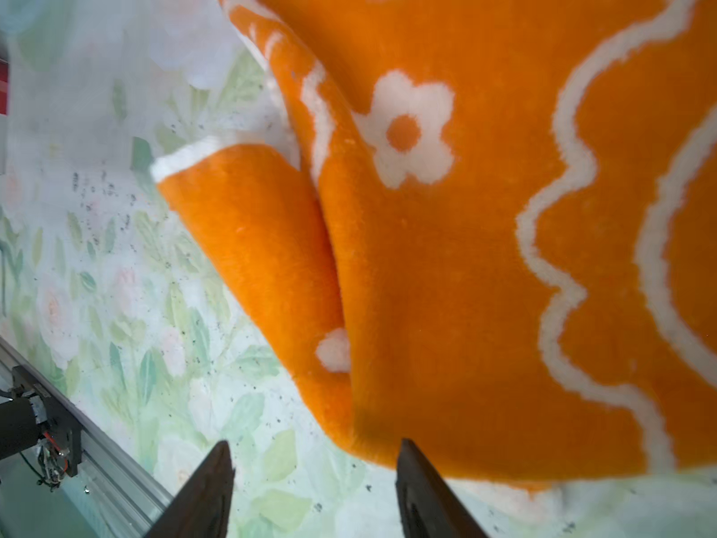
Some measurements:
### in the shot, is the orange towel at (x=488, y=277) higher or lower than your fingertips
In the shot, the orange towel at (x=488, y=277) appears higher than the fingertips.

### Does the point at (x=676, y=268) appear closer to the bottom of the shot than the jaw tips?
Nope.

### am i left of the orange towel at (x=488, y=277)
yep

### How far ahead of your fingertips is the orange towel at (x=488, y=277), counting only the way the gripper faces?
Close to 4.2 centimeters.

